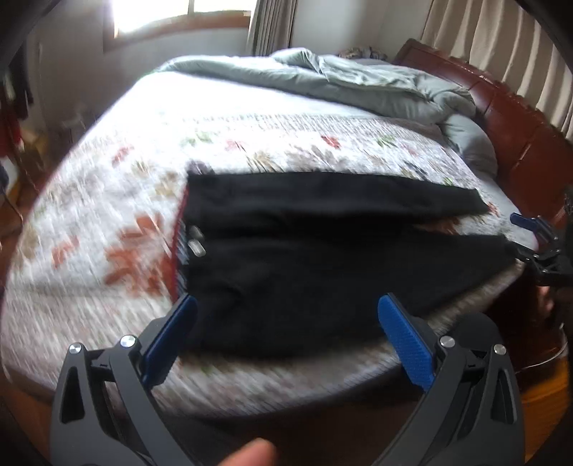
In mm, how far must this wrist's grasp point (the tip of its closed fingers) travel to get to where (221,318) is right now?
138

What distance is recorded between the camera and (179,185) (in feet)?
1.258

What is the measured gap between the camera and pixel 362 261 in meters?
0.330

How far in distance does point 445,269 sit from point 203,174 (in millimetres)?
515

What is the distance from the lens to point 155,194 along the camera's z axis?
36.1 cm

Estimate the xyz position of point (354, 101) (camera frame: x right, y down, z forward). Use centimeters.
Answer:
(31.1, -62.4, 86.0)

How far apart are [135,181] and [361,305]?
490mm

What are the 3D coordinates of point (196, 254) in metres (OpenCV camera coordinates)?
(-0.125, 0.027, 0.279)

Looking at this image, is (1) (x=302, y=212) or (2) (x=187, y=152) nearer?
(1) (x=302, y=212)

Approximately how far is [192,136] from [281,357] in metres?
0.570

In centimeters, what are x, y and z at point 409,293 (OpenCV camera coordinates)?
(19.5, 9.5, 30.6)

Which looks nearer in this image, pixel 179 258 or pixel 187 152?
pixel 179 258

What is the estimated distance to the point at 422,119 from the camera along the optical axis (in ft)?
2.507

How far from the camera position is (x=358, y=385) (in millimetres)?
223

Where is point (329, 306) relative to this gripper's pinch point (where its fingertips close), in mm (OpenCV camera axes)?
(54, 59, 141)

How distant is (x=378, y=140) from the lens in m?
0.658

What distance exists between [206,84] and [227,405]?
1237 mm

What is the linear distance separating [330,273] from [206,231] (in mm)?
188

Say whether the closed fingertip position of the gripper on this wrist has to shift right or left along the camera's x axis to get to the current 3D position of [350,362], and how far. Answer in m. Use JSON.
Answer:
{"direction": "right", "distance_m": 0.079}

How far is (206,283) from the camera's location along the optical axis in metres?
0.255

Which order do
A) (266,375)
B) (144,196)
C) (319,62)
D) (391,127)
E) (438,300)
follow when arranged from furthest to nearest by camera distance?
(319,62) > (391,127) > (144,196) > (438,300) > (266,375)

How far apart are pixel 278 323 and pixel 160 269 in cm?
18.1

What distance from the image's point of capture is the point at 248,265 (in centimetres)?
28.2

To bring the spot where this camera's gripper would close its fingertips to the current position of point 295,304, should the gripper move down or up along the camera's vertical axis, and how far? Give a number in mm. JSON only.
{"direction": "down", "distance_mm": 51}

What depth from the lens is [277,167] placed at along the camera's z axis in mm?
458

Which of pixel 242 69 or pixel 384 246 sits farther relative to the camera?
pixel 242 69

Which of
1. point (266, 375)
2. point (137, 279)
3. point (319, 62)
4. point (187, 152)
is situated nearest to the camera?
point (266, 375)
